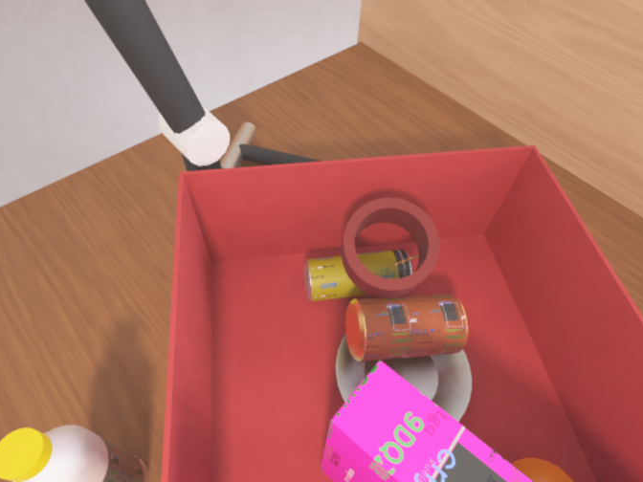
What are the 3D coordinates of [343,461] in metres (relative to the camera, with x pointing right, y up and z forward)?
(0.018, -0.169, 0.331)

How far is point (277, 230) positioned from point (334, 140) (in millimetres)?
261

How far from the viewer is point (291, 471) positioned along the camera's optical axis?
44.0cm

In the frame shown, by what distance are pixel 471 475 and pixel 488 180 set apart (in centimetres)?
36.5

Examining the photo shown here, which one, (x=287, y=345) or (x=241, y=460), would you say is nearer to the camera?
(x=241, y=460)

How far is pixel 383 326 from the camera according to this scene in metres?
0.44

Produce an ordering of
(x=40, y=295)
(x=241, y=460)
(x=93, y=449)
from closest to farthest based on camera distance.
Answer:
(x=93, y=449) → (x=241, y=460) → (x=40, y=295)

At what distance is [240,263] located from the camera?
584 millimetres

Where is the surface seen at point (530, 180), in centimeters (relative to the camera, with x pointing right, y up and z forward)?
(24.7, 7.2, 50.2)

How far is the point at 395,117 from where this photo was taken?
0.78 metres

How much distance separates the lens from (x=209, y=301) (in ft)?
1.74

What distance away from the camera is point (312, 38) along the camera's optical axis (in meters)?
2.39

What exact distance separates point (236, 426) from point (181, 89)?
35.7cm

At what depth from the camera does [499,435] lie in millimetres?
465

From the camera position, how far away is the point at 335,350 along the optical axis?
0.52 metres

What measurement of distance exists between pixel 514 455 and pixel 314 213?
34.8cm
